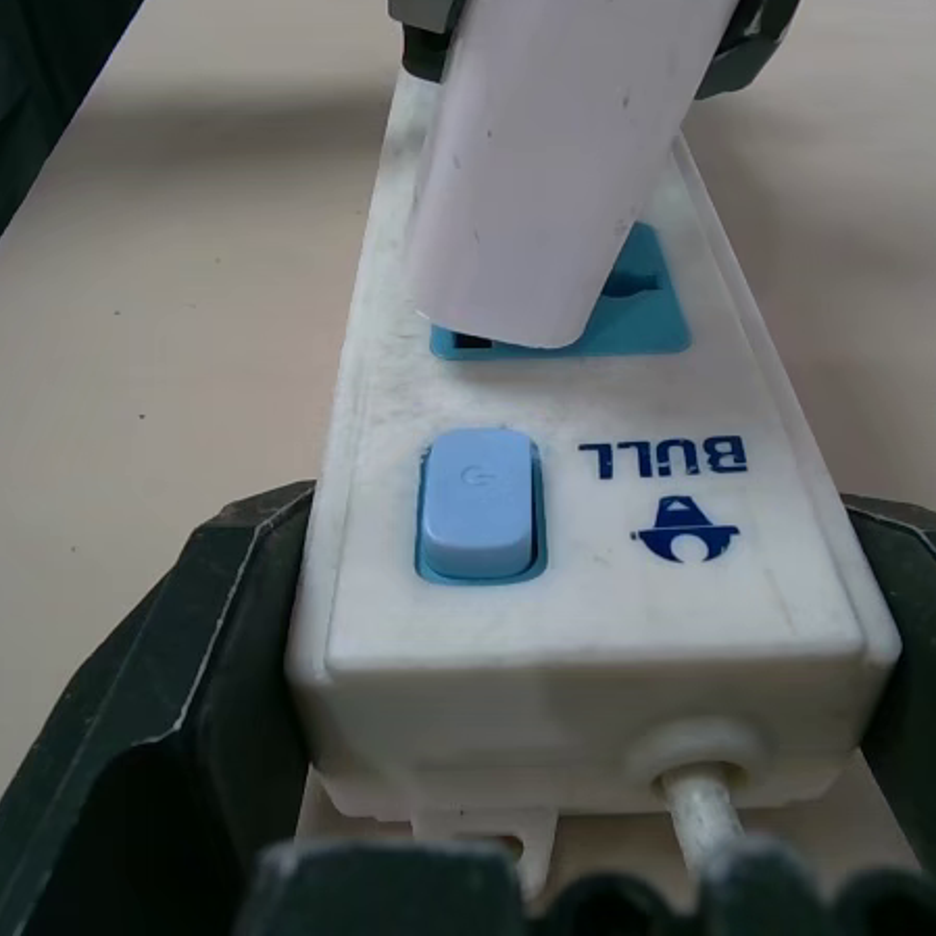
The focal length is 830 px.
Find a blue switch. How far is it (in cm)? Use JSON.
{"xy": [476, 505], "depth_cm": 8.0}
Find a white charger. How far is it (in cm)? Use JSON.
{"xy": [565, 134], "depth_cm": 8.5}
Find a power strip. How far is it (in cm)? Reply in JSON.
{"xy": [576, 501], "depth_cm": 8.4}
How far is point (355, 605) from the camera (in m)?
0.075
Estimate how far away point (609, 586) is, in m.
0.076
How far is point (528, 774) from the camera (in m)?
0.081
